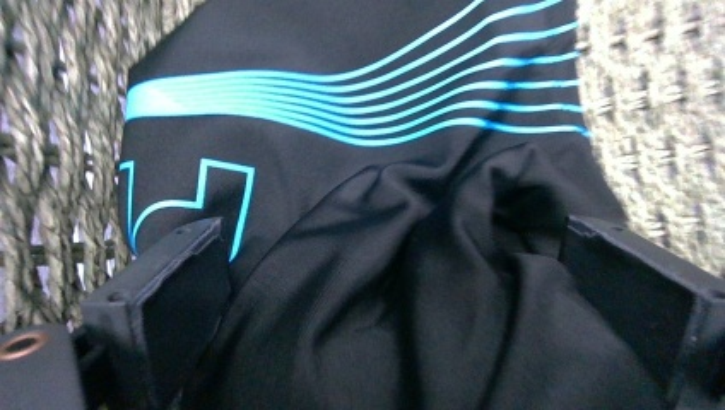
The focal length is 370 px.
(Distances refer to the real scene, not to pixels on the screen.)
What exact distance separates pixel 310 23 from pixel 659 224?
0.485 feet

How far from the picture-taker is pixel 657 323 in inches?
2.64

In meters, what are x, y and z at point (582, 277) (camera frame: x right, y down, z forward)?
(0.050, 0.017, 0.084)

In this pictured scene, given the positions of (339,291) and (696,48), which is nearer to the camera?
(339,291)

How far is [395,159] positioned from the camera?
12.1cm

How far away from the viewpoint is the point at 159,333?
0.064 meters

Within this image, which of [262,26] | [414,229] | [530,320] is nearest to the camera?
[530,320]

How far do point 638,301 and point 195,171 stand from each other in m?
0.106

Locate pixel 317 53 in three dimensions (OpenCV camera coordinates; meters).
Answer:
(-0.016, -0.054, 0.133)

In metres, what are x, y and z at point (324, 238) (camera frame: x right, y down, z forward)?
(-0.010, 0.009, 0.101)

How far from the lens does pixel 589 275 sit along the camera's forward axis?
3.23 inches

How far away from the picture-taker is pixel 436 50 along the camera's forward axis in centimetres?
13.4

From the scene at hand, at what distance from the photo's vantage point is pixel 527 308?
88 millimetres

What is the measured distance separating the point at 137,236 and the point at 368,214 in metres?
0.062

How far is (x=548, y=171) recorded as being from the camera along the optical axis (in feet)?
0.352

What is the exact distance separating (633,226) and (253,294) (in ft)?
0.449

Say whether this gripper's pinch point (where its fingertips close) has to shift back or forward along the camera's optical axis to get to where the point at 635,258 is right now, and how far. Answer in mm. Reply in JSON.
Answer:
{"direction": "back", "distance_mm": 43}

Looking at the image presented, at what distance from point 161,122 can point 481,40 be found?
108mm

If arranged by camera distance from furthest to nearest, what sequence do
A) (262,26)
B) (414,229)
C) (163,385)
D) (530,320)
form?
1. (262,26)
2. (414,229)
3. (530,320)
4. (163,385)

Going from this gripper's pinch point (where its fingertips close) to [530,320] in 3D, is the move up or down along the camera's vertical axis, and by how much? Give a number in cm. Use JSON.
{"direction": "down", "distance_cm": 2.0}

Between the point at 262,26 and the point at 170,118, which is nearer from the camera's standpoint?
the point at 170,118

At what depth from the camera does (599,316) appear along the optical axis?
0.266ft

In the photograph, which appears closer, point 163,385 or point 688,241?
point 163,385

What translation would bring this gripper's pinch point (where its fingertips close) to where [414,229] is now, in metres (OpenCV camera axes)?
(0.006, 0.000, -0.005)

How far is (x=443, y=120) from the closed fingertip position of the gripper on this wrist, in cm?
4.1

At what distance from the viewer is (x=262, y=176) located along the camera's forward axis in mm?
107

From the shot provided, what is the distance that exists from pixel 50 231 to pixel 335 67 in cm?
9.8
